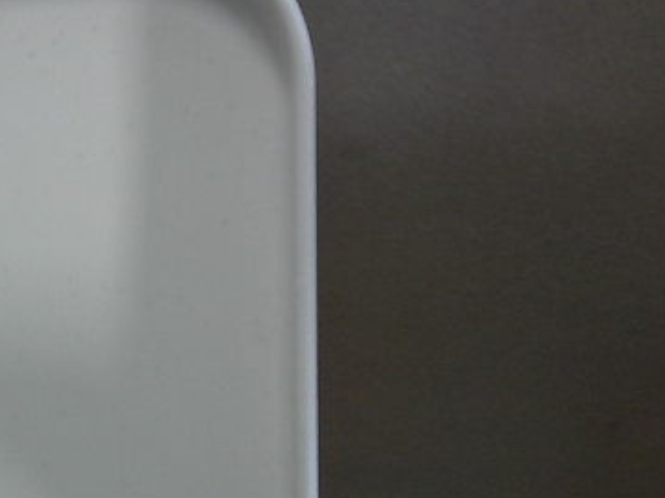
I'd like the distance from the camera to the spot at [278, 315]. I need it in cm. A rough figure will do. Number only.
19
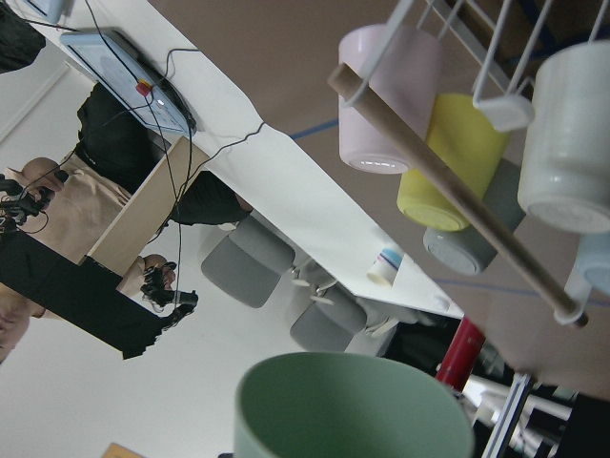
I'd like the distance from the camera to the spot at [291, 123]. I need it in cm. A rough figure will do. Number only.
65
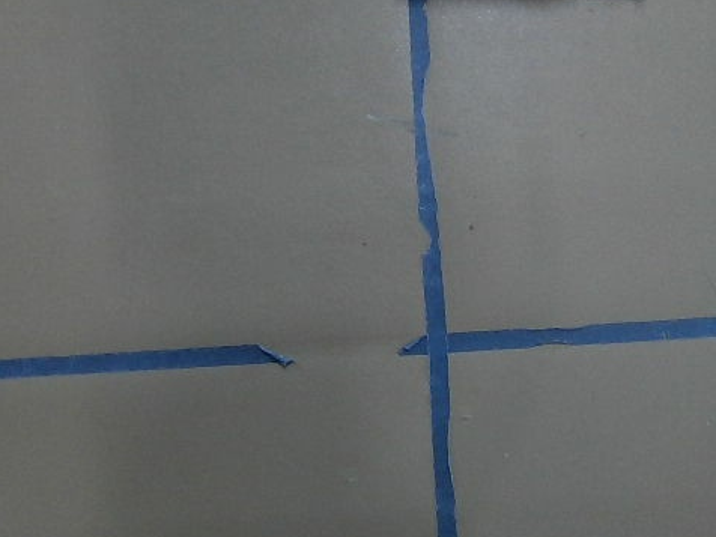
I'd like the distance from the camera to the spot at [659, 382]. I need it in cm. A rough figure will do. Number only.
34
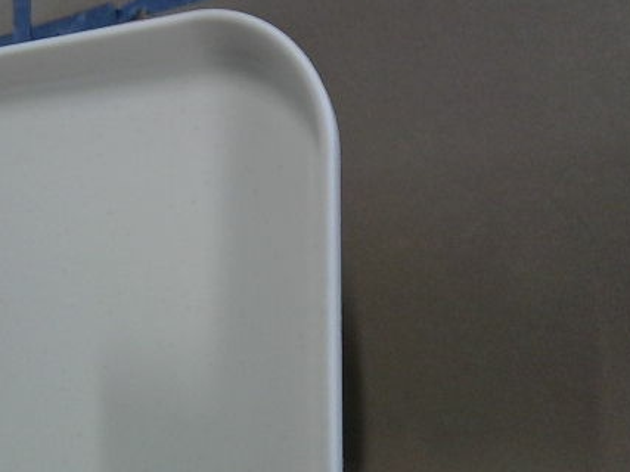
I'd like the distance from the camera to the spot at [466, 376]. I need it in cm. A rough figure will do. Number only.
21
